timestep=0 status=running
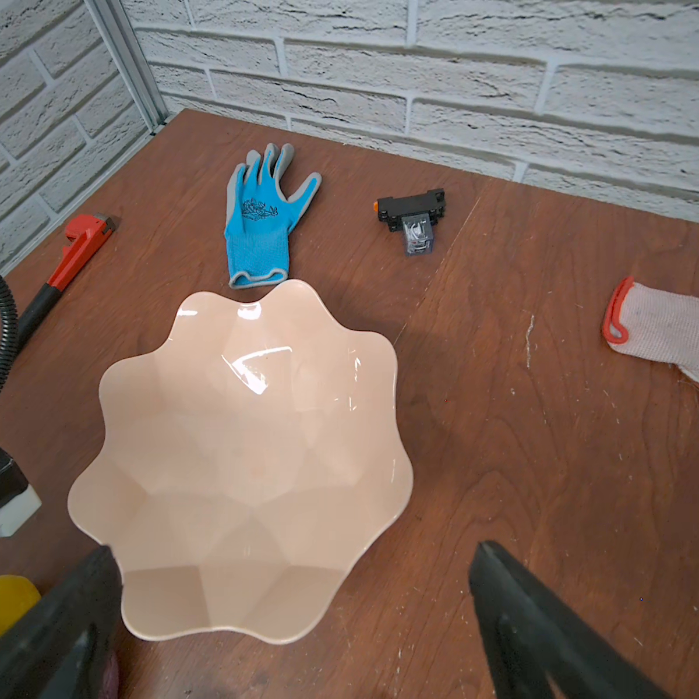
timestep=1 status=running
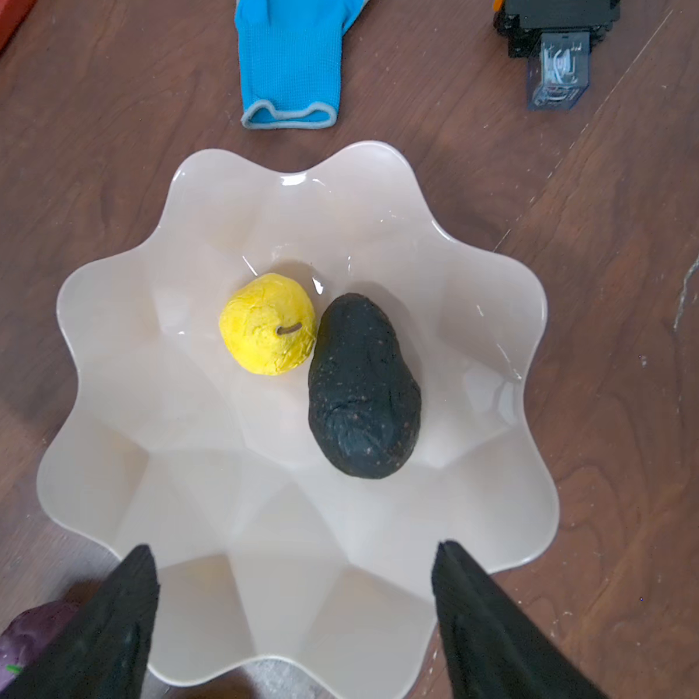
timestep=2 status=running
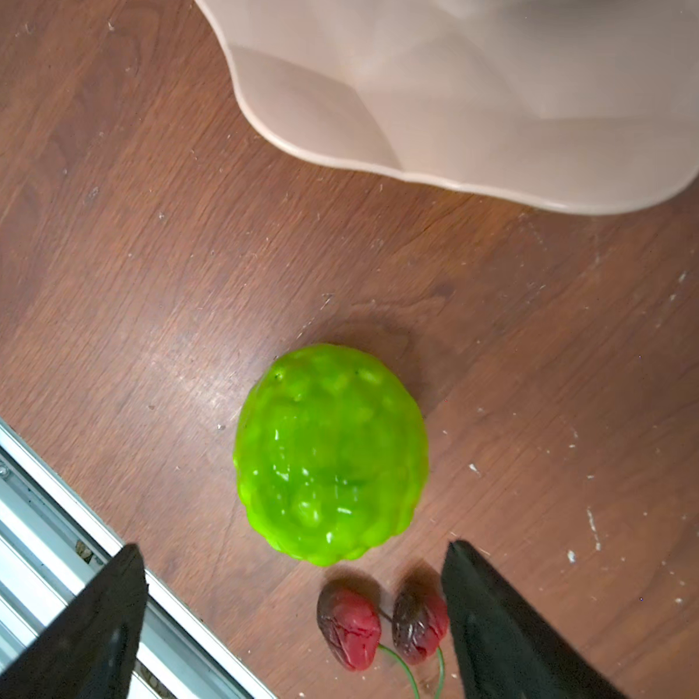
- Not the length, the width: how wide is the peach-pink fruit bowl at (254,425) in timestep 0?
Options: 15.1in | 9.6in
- 9.6in
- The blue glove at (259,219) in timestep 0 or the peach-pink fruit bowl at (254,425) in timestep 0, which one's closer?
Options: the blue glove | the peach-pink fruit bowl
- the peach-pink fruit bowl
